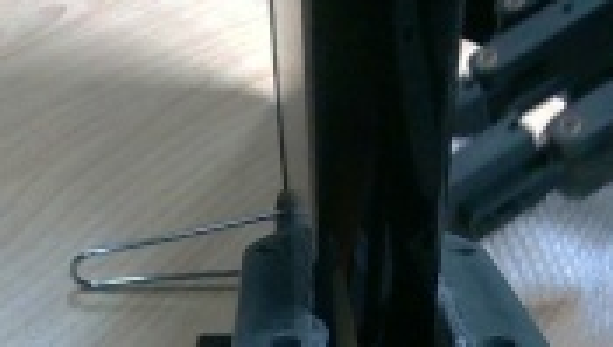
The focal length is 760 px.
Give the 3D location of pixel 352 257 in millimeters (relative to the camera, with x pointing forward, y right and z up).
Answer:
(78, 5, -9)

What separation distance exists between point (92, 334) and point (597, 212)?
147 millimetres

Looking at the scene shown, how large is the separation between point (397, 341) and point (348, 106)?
0.026 m

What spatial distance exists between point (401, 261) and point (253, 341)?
18 mm

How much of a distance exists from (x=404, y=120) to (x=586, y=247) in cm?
13.5

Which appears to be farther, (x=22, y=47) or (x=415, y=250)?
(x=22, y=47)

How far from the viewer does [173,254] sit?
269mm

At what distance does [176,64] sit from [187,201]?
12.0 cm

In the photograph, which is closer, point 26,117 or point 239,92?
point 26,117

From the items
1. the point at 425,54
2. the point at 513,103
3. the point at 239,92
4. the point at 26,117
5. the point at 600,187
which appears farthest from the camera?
the point at 239,92

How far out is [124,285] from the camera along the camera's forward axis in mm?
248

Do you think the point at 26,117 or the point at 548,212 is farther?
the point at 26,117

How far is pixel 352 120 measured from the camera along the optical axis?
7.3 cm

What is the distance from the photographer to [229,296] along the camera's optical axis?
258 mm

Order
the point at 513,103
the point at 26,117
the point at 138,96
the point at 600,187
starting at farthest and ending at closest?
the point at 138,96
the point at 26,117
the point at 513,103
the point at 600,187

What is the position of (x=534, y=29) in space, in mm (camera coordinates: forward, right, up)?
(202, 58, 36)

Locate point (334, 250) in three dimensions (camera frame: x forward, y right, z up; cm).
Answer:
(7.9, 0.3, -0.8)

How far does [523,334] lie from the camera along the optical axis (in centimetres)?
8.0

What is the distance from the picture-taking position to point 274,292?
0.092 meters

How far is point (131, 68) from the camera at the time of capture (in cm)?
37.7

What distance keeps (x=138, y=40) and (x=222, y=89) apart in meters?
0.057

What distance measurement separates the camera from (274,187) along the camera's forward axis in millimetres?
325

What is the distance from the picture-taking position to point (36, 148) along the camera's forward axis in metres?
0.299
